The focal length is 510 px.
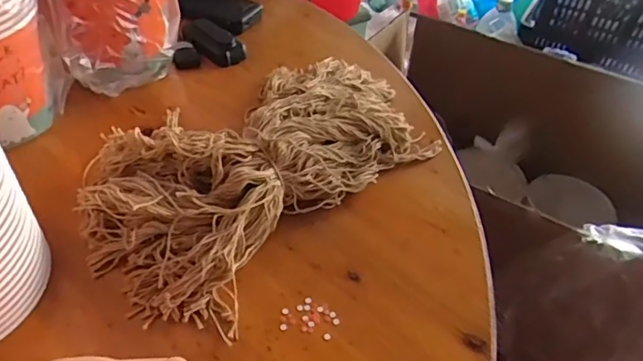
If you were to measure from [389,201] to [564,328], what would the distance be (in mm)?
326

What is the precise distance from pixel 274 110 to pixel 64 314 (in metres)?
0.282

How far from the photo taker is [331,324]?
444mm

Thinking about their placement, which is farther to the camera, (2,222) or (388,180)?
(388,180)

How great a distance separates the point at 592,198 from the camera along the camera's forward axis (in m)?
1.030

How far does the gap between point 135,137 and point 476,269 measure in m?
0.352

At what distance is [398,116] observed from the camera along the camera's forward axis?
23.73 inches

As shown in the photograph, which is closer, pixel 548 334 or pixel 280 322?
pixel 280 322

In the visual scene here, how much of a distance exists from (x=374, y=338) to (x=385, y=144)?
229mm

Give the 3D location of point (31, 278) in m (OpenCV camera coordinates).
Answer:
(-0.250, 0.085, 0.442)

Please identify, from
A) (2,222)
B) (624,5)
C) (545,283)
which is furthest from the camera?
(624,5)

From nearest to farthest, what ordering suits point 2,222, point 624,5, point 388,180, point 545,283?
point 2,222 → point 388,180 → point 545,283 → point 624,5

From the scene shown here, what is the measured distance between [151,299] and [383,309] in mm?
204

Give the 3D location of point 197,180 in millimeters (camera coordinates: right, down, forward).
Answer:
(-123, 0, 511)

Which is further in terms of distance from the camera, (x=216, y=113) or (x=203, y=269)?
(x=216, y=113)

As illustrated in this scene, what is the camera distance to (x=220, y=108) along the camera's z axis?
0.673m

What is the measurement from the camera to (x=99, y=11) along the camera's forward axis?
1.904 ft

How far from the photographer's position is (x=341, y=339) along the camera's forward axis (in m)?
0.436

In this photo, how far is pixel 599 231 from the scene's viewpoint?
2.084ft

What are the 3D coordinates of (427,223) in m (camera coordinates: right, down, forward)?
(0.110, 0.045, 0.535)

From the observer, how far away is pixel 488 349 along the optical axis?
431 millimetres

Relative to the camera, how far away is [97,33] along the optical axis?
59.4 centimetres

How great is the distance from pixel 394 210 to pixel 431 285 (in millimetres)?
95
